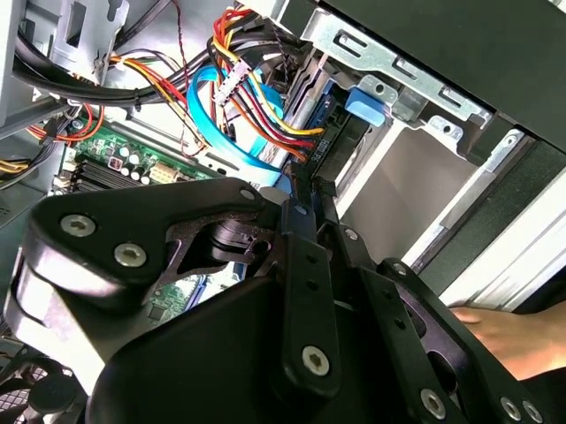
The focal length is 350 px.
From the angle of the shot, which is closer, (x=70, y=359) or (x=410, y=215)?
(x=70, y=359)

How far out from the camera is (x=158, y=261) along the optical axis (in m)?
0.07

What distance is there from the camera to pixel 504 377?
0.280ft

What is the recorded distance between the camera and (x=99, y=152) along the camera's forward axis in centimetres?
31.0

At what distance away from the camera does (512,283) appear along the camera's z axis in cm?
40.9

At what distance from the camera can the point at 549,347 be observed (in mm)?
394

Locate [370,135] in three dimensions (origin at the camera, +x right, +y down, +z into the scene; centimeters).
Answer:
(4.2, -3.6, 16.6)

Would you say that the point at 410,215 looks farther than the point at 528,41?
Yes

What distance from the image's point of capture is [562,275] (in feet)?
1.36

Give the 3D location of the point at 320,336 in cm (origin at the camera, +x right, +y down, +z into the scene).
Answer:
(0.8, 2.5, 7.0)

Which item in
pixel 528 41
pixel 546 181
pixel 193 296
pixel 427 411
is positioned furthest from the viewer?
pixel 193 296

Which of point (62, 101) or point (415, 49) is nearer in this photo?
point (415, 49)

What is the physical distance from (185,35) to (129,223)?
247mm

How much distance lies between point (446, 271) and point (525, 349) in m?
0.32

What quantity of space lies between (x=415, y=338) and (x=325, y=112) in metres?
0.11

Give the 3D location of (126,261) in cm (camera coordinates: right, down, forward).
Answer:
(-3.0, 1.0, 6.7)

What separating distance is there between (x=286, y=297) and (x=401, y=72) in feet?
0.34

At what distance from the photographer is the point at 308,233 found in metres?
0.11

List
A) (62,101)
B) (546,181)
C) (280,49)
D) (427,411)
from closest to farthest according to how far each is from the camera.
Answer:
(427,411) → (546,181) → (280,49) → (62,101)

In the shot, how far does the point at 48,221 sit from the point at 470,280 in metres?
0.44

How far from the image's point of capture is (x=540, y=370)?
39.5cm

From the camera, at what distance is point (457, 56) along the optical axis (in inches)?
5.02

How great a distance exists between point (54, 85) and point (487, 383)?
244 mm
